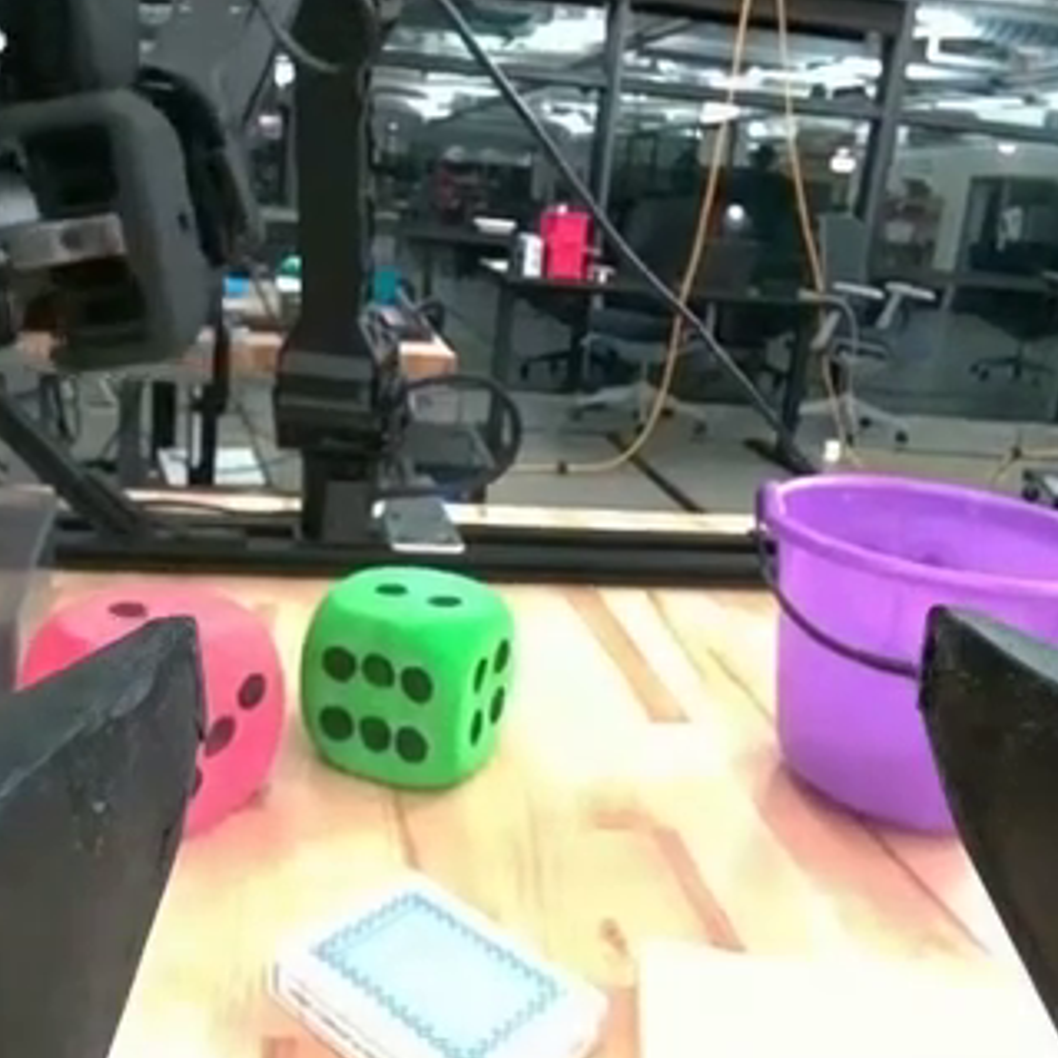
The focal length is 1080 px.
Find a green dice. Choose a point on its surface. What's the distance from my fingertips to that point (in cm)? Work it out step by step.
Where the fingertips would meet: pixel (581, 671), depth ≈ 10.9 cm
Green dice: pixel (409, 645), depth ≈ 46.6 cm
Ahead = object depth - fingertip depth = 46.6 - 10.9 = 35.7 cm
Right of the fingertips ≈ -3.9 cm
Down from the fingertips ≈ 4.9 cm
Distance = √(ahead² + right² + down²) = √(35.7² + (-3.9)² + 4.9²) = 36.2 cm
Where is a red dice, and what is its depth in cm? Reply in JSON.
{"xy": [240, 661], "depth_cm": 44.2}
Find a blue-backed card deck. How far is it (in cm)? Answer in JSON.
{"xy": [409, 983], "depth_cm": 34.3}
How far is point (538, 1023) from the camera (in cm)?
33.0
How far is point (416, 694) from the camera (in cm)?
46.9
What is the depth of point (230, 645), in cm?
43.8
